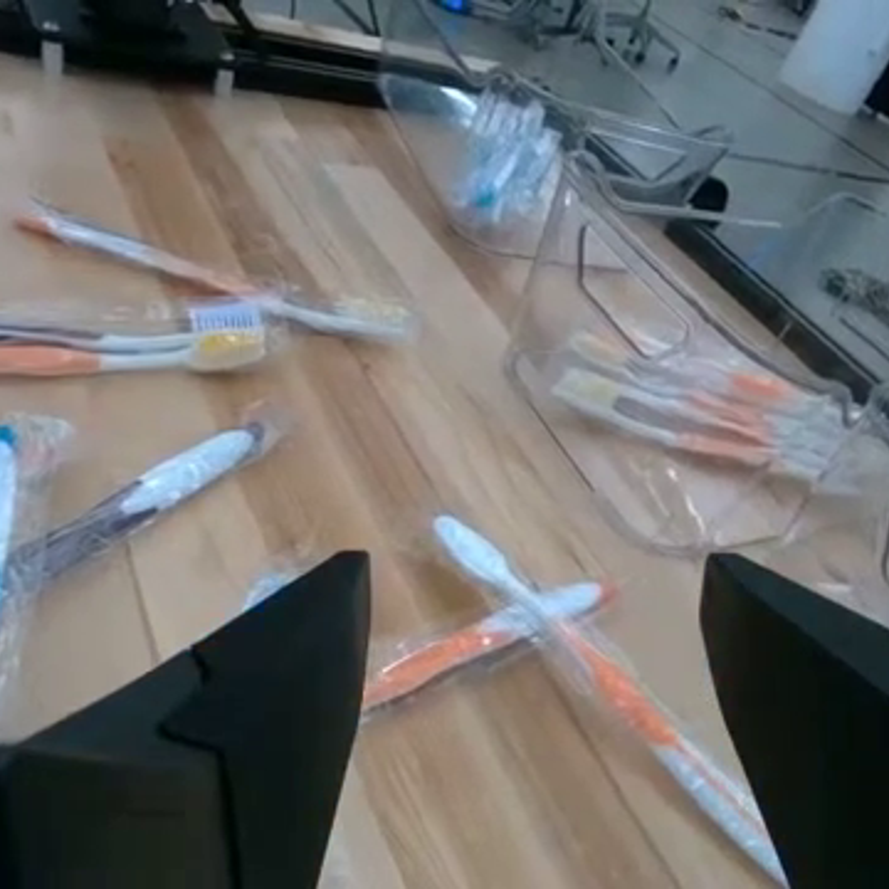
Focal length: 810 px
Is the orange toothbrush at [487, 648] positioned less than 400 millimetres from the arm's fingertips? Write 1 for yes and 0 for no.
1

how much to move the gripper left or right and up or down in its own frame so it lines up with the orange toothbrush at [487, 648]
2 millimetres to the left, 106 millimetres down

